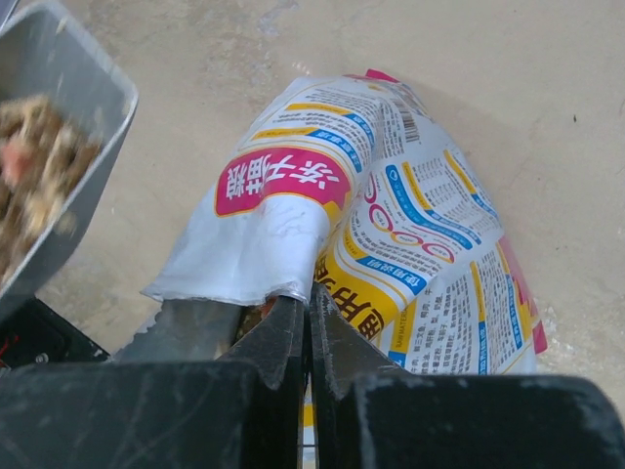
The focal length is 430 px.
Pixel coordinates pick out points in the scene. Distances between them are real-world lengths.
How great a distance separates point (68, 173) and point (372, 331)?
128 millimetres

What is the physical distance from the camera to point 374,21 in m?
0.459

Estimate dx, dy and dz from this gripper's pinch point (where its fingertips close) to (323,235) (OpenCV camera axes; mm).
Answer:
(6, -28, 4)

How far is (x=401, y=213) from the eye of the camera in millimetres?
221

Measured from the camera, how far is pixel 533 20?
16.67 inches

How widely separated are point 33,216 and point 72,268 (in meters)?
0.414

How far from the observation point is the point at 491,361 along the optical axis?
0.241m

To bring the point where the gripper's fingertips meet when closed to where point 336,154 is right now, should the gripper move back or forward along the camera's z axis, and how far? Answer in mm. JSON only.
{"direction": "forward", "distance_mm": 38}

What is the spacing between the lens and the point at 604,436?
0.099 feet

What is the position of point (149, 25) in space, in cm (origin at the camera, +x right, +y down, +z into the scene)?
(-20.1, -25.7, 52.2)

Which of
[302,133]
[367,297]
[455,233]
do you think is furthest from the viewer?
[455,233]

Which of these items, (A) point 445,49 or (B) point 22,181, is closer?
(B) point 22,181

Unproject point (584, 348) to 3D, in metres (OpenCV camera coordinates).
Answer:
(0.249, 0.104, 0.383)

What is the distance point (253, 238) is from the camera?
0.167 metres

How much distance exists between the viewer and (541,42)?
420mm

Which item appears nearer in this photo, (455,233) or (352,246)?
(352,246)

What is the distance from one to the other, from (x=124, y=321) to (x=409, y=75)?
0.418 m

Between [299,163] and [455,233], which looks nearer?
[299,163]

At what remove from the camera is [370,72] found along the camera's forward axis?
452 mm

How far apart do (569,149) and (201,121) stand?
1.272ft

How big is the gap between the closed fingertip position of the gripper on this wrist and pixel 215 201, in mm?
85

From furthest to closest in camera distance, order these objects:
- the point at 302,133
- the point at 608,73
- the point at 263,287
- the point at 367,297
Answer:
the point at 608,73
the point at 302,133
the point at 367,297
the point at 263,287

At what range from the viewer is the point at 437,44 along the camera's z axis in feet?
1.449

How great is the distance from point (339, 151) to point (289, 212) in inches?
1.79

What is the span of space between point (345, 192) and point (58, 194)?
0.104 metres

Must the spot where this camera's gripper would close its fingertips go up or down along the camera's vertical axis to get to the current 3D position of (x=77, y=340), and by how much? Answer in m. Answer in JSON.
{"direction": "down", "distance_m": 0.097}

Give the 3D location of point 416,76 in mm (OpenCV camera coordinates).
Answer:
(108, -164, 443)
